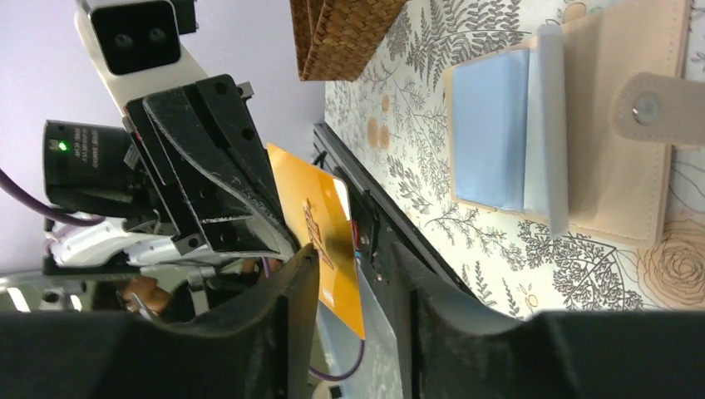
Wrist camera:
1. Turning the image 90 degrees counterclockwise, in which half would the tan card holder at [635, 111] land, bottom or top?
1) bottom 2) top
2
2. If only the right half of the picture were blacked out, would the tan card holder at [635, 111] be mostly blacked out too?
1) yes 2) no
1
